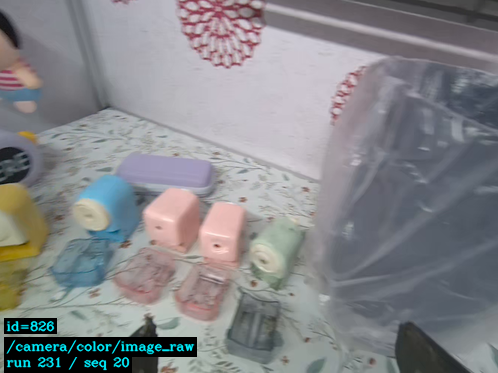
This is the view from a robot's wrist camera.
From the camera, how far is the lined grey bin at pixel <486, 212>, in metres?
0.169
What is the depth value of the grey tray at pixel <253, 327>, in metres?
0.330
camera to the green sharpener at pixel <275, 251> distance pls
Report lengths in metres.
0.318
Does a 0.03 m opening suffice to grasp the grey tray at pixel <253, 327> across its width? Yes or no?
no
